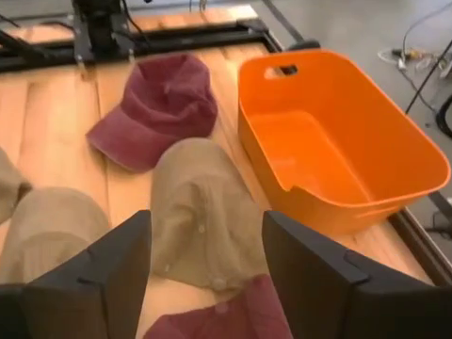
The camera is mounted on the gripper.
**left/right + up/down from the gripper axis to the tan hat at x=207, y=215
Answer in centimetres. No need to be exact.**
Right 2 centimeters; down 13 centimeters.

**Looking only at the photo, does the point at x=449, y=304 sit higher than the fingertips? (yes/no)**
No.

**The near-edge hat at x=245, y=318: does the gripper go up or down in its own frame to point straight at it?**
Down.

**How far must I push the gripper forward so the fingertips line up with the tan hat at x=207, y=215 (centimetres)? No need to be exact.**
24 centimeters.

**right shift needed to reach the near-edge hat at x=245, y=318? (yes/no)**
Yes.

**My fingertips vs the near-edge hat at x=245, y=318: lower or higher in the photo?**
Higher.

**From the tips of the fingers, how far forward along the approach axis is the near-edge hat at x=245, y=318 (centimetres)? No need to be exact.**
16 centimeters.

